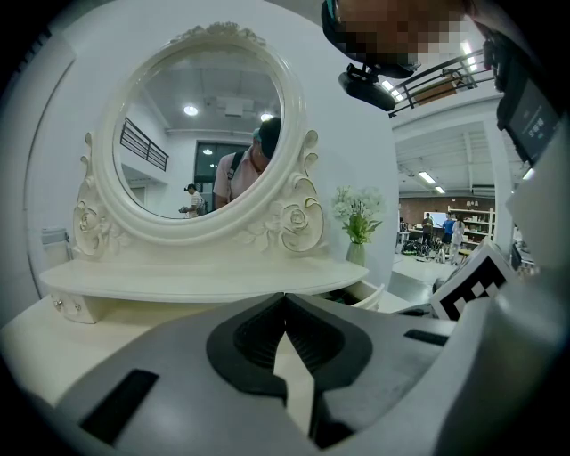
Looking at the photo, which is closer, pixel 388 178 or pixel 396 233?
pixel 388 178

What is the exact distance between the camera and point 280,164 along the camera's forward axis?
0.912ft

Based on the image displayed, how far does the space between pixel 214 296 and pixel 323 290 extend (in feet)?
0.524

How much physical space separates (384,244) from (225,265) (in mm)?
673

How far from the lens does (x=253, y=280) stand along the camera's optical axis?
8.29 inches

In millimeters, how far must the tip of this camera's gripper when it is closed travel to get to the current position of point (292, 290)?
82

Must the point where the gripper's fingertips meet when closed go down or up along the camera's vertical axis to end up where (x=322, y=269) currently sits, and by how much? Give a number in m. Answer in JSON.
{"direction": "down", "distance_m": 0.032}

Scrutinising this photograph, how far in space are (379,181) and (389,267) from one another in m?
0.468

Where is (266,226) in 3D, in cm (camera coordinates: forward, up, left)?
(29.6, 0.2, 3.9)

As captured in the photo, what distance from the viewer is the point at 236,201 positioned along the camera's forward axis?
0.257 metres

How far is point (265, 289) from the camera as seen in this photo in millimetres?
180

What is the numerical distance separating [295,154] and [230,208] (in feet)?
0.625

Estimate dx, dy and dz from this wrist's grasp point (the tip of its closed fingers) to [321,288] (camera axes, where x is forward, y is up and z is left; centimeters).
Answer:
(8.2, -3.9, -4.8)

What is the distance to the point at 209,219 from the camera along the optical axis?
242mm

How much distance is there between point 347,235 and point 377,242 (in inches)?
8.08

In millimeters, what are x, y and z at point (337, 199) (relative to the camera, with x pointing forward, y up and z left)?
(317, 71, -133)

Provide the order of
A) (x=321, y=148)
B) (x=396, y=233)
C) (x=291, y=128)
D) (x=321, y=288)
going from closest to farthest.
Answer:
(x=321, y=288) < (x=291, y=128) < (x=321, y=148) < (x=396, y=233)

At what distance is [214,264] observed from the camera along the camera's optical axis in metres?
0.262

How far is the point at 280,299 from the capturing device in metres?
0.096

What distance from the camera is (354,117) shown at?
16.59 inches

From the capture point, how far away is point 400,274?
8.282 feet

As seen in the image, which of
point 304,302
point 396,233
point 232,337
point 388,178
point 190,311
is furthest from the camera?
point 396,233

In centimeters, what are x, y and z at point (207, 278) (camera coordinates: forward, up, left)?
(20.8, -8.8, 13.3)

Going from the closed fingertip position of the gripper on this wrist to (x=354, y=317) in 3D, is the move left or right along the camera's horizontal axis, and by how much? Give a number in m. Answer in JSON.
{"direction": "right", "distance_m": 0.032}

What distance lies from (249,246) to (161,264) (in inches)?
7.86

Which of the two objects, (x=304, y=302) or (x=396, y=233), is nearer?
(x=304, y=302)
